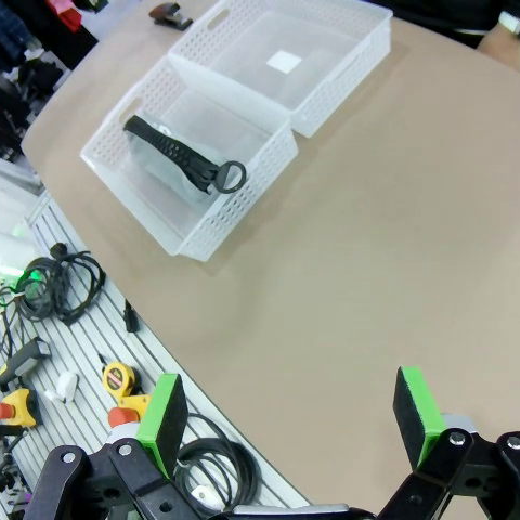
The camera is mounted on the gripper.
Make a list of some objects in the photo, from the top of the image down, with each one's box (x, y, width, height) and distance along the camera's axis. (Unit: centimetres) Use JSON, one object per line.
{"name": "white plastic basket", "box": [169, 0, 223, 136], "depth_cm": 55.3}
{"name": "white plastic basket", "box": [81, 57, 217, 204], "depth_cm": 43.7}
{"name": "black watch strap", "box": [123, 115, 124, 79], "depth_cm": 44.8}
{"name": "coiled black cable", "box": [14, 244, 92, 82], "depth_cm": 77.4}
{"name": "yellow tape measure", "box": [103, 362, 33, 38], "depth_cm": 61.9}
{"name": "coiled black cable", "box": [173, 413, 87, 105], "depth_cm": 52.9}

